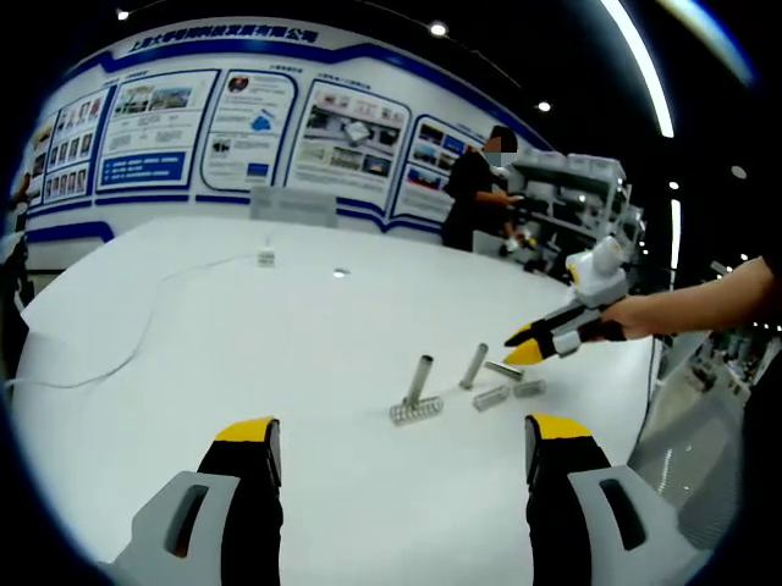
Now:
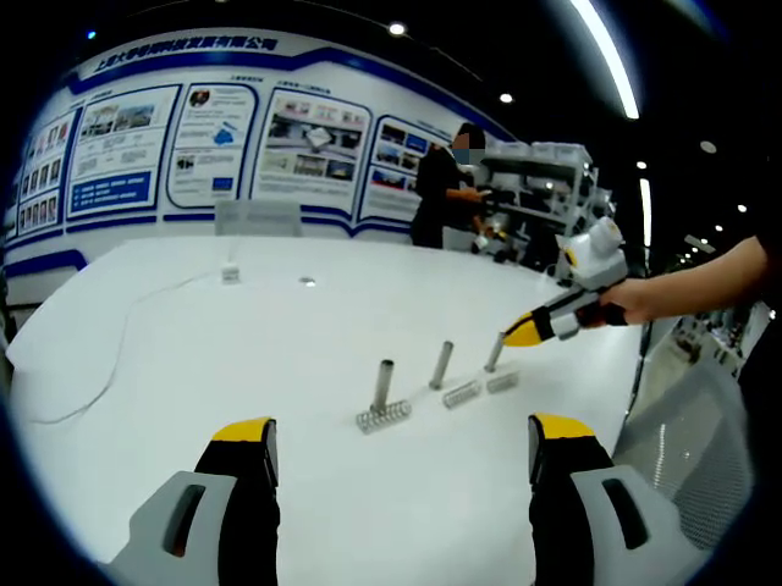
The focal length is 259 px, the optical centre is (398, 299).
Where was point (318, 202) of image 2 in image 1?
[353, 195]
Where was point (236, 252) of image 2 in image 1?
[270, 237]
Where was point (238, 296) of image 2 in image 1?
[271, 281]
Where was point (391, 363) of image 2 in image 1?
[430, 358]
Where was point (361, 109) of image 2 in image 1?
[400, 106]
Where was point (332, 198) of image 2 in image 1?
[368, 193]
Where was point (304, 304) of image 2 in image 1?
[339, 294]
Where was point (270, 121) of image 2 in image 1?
[309, 112]
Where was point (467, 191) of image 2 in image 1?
[497, 194]
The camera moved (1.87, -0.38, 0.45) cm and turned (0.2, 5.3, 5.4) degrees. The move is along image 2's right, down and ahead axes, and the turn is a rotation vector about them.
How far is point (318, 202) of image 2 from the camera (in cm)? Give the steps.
Same point in image 1: (353, 195)
Lens distortion: too large to triangulate
Estimated depth ≈ 207.3 cm
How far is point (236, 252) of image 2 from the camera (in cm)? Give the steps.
Same point in image 1: (270, 237)
Lens distortion: too large to triangulate
Estimated depth ≈ 66.3 cm
